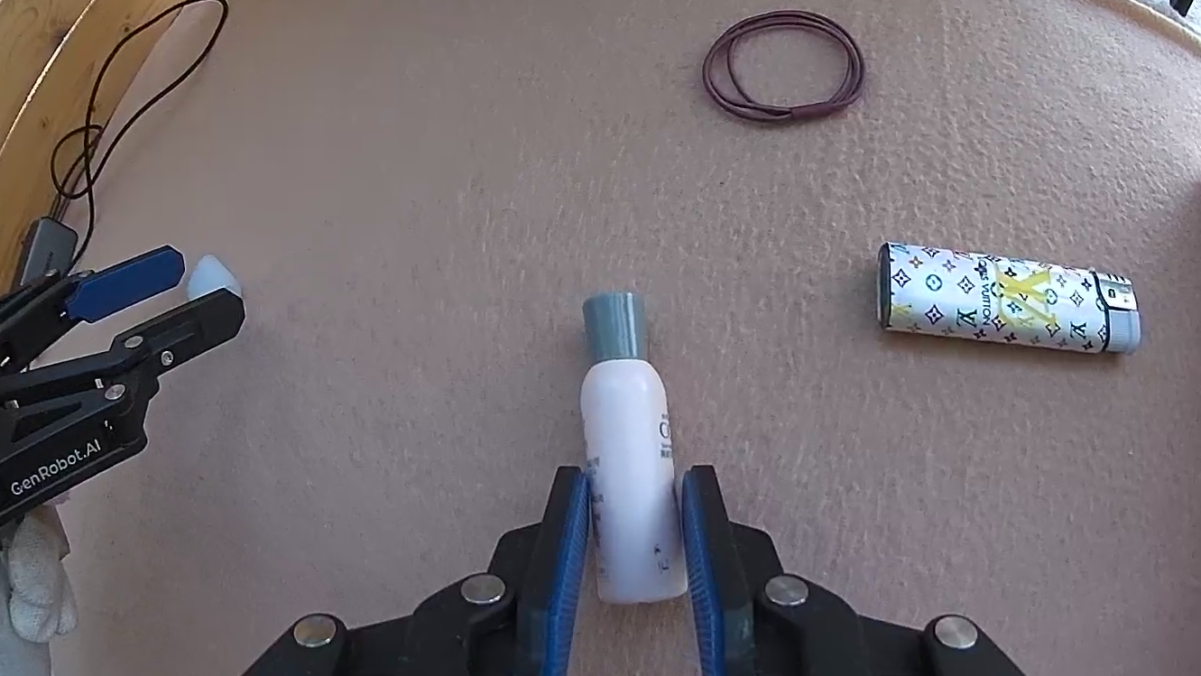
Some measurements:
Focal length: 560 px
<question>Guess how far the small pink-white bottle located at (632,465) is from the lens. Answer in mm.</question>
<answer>119 mm from the camera.</answer>
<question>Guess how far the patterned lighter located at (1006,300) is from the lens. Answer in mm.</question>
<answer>116 mm from the camera.</answer>
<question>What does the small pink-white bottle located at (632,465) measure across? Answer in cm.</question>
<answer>Looks like 2 cm.</answer>
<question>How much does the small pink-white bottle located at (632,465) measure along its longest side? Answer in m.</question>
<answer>close to 0.07 m</answer>
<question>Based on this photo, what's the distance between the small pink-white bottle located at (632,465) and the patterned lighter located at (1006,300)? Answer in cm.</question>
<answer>Close to 10 cm.</answer>
